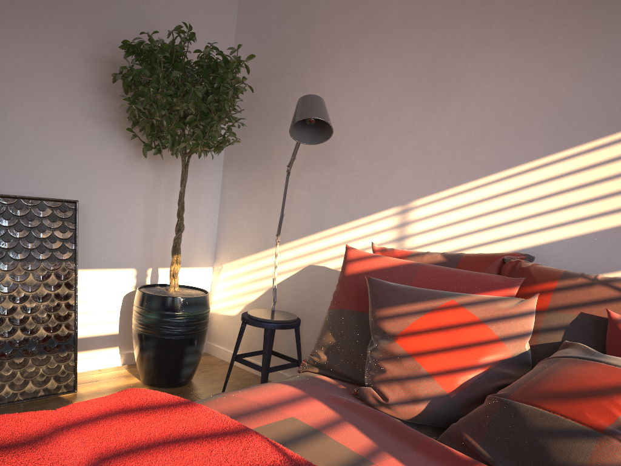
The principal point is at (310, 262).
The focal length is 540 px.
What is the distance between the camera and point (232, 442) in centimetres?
112

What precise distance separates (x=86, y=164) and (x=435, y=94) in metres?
1.93

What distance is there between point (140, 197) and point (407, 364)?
221 cm

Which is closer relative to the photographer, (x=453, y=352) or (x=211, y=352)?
(x=453, y=352)

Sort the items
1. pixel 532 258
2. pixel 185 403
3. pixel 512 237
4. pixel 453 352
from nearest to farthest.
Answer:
1. pixel 185 403
2. pixel 453 352
3. pixel 532 258
4. pixel 512 237

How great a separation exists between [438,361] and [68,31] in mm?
2550

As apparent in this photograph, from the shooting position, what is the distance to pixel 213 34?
350cm

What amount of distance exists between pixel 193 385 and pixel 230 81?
1.74 m

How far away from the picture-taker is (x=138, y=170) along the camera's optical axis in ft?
10.7

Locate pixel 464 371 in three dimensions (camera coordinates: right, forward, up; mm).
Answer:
(477, 1659, -335)

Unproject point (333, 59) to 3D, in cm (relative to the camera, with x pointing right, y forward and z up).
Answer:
(13, 305, 116)

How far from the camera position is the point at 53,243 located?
277 centimetres

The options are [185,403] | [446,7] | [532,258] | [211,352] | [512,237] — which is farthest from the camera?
[211,352]

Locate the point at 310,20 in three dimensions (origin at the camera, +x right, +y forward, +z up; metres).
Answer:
(0.00, 3.17, 1.43)

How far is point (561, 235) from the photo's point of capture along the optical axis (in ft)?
7.34

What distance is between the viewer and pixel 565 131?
7.30 feet

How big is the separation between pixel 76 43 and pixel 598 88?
8.40ft

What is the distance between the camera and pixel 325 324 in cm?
216

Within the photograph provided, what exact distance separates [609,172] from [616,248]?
0.30 metres

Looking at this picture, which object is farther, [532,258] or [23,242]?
[23,242]

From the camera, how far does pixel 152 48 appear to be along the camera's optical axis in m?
2.64

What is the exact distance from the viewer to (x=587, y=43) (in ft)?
7.11

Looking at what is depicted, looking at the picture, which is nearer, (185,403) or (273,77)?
(185,403)
